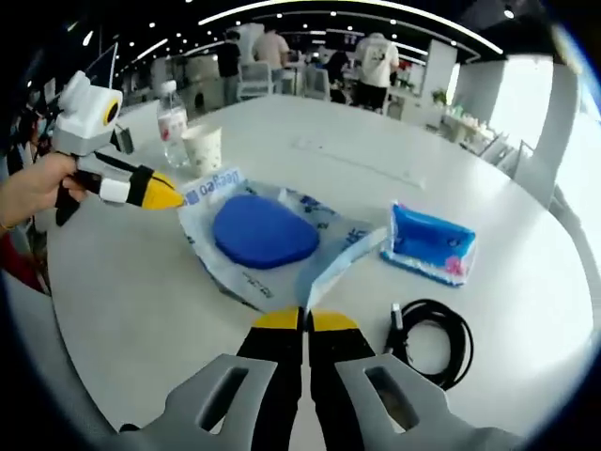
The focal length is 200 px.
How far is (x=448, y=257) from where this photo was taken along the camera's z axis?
0.214 metres

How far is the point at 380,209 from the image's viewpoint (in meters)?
0.283

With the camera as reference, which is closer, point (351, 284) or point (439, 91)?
point (351, 284)

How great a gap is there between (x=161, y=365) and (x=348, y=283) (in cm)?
20.5

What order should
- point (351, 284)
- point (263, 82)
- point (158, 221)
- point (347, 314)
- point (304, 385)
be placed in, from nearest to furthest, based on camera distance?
point (304, 385)
point (347, 314)
point (351, 284)
point (158, 221)
point (263, 82)

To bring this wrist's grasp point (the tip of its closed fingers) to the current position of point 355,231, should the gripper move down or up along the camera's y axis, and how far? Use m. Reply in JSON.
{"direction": "up", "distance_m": 0.047}

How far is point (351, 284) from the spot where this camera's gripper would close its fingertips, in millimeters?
76

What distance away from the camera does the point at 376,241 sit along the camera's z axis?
0.540ft

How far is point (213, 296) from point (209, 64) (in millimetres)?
4866

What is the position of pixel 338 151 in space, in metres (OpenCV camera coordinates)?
(0.074, -0.153, 0.412)

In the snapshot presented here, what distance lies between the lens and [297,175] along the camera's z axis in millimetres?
330

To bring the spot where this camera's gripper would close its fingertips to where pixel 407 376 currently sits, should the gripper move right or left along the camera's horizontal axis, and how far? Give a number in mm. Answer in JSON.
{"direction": "right", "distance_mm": 23}

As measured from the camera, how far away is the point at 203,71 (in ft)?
10.033

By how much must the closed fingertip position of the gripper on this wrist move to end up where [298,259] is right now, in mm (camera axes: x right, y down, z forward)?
(-17, -23, 41)

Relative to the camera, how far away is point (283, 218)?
0.194m

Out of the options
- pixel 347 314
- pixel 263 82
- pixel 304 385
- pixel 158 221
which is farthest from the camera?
pixel 263 82

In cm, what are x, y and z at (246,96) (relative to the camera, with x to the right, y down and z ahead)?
(-78.6, -169.9, 223.1)

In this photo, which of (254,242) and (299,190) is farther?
(299,190)

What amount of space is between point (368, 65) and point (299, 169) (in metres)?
2.411

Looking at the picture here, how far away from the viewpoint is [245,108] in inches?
26.27

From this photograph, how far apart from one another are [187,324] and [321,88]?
97.27 inches

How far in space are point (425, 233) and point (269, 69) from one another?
270.6cm

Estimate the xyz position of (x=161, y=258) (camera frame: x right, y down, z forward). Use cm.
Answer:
(-16.9, 4.4, 18.9)

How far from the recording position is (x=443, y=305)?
16.8 cm

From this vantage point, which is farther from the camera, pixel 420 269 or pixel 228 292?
pixel 420 269

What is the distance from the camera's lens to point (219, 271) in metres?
0.166

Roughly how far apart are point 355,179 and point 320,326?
0.954ft
